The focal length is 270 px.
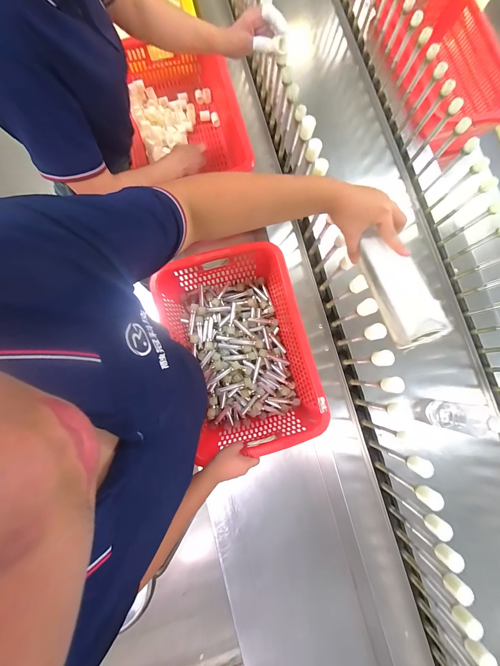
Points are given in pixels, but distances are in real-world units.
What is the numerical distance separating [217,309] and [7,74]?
55.3 centimetres

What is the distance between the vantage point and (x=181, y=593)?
50.36 inches

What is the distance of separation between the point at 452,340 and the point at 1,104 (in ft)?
3.50

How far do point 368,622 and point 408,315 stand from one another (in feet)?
4.35

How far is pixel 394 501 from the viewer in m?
0.61

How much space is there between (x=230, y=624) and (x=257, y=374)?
131.9 cm

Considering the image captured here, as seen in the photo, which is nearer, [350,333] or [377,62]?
[350,333]

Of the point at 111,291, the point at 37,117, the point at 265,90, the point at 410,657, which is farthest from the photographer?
the point at 265,90

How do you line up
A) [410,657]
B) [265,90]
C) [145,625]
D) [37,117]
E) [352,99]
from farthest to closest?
[145,625]
[352,99]
[265,90]
[410,657]
[37,117]

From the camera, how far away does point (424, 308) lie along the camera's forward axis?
39.5 centimetres

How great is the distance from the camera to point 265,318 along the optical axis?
2.628ft

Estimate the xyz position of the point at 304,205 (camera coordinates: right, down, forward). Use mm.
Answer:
(85, -197, 411)

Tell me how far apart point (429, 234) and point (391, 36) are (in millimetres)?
522

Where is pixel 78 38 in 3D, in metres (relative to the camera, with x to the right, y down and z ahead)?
(-0.278, -0.478, 0.432)

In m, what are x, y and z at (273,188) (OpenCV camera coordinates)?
(0.034, -0.214, 0.394)

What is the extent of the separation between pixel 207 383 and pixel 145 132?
0.81 metres

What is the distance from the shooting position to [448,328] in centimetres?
38.4

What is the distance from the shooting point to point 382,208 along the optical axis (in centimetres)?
39.8

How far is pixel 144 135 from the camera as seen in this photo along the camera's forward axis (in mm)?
841

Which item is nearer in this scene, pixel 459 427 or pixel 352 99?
pixel 459 427

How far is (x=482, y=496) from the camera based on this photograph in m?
0.70

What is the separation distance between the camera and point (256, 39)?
548 millimetres

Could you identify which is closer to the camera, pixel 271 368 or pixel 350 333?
pixel 350 333
